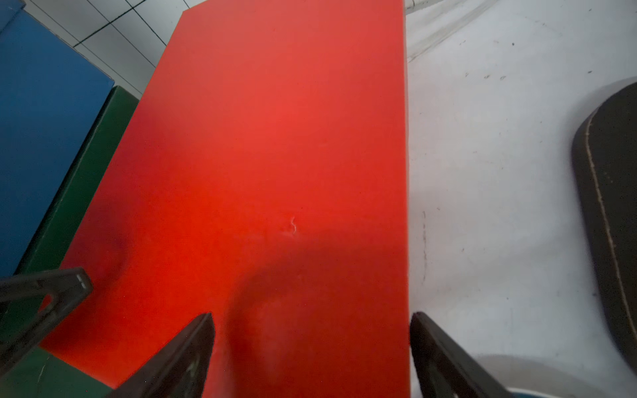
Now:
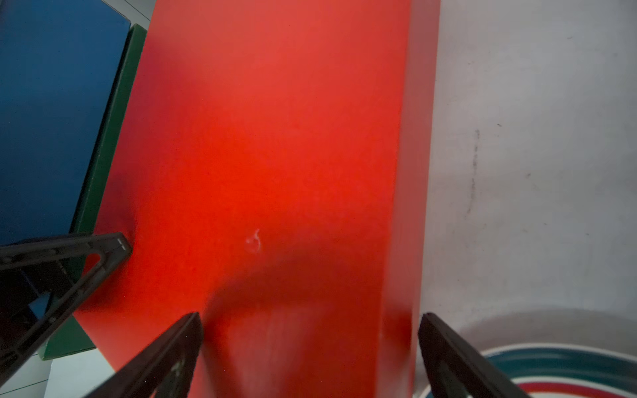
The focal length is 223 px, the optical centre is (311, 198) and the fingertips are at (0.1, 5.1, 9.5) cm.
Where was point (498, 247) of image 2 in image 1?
[450, 311]
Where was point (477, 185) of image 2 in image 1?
[427, 256]
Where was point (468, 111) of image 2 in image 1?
[415, 197]
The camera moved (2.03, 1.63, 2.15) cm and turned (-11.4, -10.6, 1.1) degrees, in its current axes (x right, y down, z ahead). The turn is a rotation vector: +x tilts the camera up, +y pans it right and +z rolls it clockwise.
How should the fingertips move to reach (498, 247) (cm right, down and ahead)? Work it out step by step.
In image 1: (450, 311)
Lens distortion: small, but non-square pixels can throw off triangulation
Depth by eye ≈ 14.0 cm
Right of the camera ≈ 11.7 cm
Down from the camera ≈ 2.9 cm
Offset = (right, down, depth) − fingertips = (11.7, 2.9, 14.0) − (0.1, 5.1, 9.5) = (11.6, -2.2, 4.5) cm
Between the fingers? no
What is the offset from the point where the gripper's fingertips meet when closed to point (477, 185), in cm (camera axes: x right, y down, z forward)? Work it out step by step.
In image 1: (427, 256)
Lens distortion: small, but non-square pixels can throw off triangulation
Depth by eye ≈ 15.3 cm
Right of the camera = (x − centre x) × depth / focal length = (477 − 311) × 15.3 / 223 = 11.4 cm
Down from the camera = (y − centre y) × depth / focal length = (185 − 198) × 15.3 / 223 = -0.9 cm
Offset = (right, down, depth) − fingertips = (11.4, -0.9, 15.3) − (0.1, 5.1, 9.5) = (11.3, -6.0, 5.8) cm
Between the fingers? no
